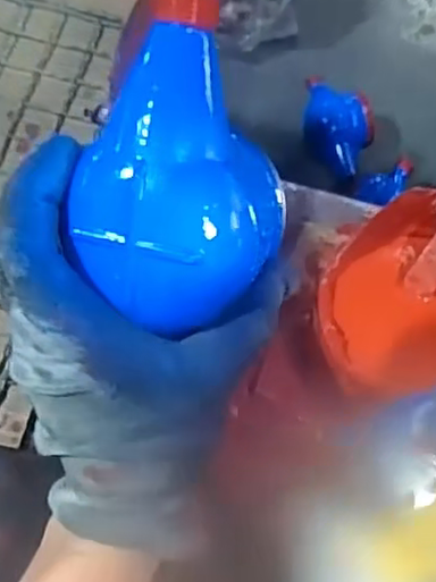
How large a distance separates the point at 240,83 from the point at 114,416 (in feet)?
2.92

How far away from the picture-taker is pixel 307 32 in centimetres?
117.0

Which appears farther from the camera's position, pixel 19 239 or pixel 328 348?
pixel 328 348

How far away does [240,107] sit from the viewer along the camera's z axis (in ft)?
3.58

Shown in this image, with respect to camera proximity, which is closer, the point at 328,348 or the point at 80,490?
the point at 80,490

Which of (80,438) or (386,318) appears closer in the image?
(80,438)

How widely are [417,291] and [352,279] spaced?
52 millimetres

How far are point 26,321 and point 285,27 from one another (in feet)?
3.14

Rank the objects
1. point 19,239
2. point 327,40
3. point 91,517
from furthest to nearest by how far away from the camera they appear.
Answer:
1. point 327,40
2. point 91,517
3. point 19,239

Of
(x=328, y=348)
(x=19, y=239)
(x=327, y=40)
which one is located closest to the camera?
(x=19, y=239)

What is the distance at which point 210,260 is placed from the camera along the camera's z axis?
0.28 metres

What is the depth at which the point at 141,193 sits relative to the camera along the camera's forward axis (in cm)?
27.9

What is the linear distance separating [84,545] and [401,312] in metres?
0.36

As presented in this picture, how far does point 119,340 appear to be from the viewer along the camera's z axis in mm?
291

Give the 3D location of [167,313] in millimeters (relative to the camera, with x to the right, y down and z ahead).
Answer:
(-19, 9, 297)

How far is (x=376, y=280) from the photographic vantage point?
0.60 meters

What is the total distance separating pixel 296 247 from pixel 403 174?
1.062 ft

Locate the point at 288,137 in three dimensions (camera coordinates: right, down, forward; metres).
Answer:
(0.101, -0.213, 1.088)

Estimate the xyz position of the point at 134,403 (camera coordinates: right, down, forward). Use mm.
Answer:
(-32, 44, 293)

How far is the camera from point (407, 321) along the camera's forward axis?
584 mm

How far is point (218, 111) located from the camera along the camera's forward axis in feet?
0.97

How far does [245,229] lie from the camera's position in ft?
0.97

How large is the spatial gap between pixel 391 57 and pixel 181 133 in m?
0.96
